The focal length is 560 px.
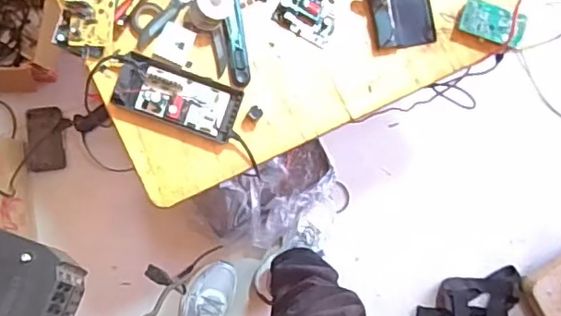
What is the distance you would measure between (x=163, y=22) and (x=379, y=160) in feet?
2.442

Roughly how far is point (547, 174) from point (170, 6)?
1.097 meters

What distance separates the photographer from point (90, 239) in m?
1.317

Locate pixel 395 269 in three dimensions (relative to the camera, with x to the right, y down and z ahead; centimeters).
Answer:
(27.9, 27.1, 139.7)

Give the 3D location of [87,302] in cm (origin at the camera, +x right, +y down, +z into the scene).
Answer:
(-45.9, 34.2, 131.8)

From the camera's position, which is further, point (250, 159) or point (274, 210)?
point (274, 210)

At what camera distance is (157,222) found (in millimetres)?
1313

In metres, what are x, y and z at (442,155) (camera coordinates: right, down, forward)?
(0.399, -0.006, 1.418)

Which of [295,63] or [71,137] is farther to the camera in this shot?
[71,137]

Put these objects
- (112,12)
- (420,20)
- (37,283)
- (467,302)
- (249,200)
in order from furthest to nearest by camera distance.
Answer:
1. (467,302)
2. (249,200)
3. (420,20)
4. (112,12)
5. (37,283)

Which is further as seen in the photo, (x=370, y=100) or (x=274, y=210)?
(x=274, y=210)

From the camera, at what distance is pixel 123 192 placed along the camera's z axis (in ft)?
4.295

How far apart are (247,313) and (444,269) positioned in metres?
0.489

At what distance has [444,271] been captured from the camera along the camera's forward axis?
4.571ft

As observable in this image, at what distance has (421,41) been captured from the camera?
0.880 m

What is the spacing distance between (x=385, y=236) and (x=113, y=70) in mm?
834

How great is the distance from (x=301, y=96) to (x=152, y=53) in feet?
0.758

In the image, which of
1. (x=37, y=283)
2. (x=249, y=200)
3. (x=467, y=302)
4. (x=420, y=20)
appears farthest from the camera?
(x=467, y=302)

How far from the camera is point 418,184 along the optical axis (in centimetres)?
140.7

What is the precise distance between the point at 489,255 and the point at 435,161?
0.268m

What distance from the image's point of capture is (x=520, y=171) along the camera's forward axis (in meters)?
1.463

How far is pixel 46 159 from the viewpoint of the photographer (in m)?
1.307

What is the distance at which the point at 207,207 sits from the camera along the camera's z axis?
1.294 metres
